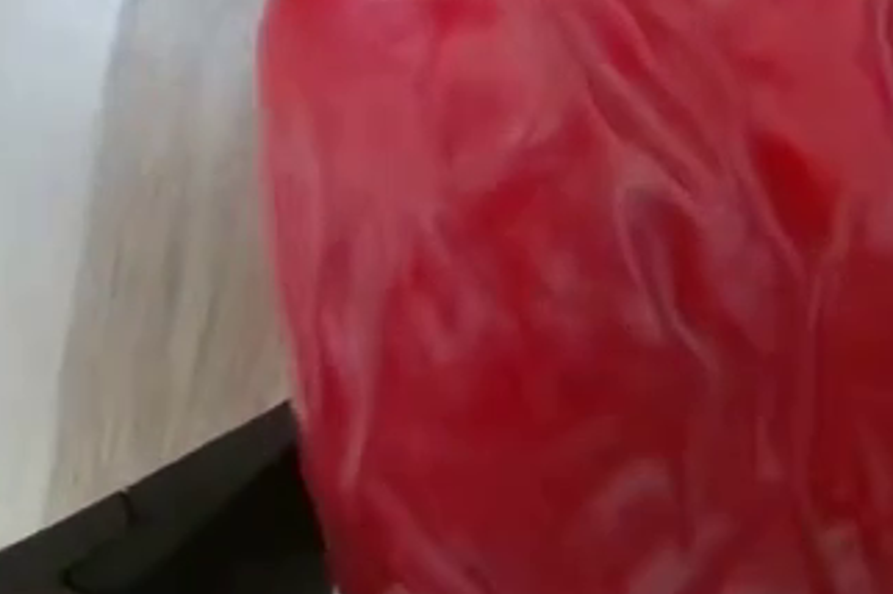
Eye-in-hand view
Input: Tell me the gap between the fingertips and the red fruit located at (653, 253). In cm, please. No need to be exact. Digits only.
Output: 5
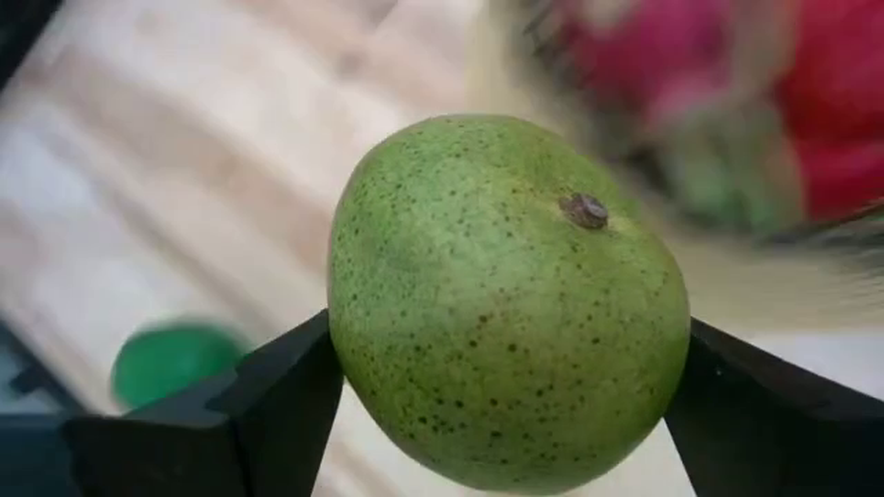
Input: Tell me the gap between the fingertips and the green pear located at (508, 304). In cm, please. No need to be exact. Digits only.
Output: 5
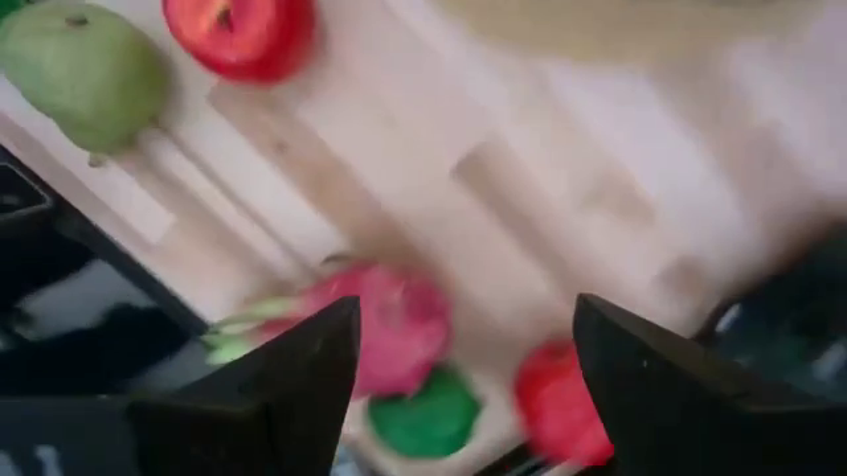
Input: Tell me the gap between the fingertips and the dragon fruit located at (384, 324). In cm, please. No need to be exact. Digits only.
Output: 15
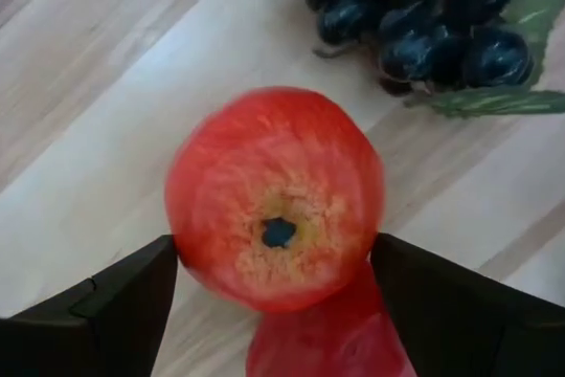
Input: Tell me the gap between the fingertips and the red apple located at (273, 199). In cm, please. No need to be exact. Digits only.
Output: 3
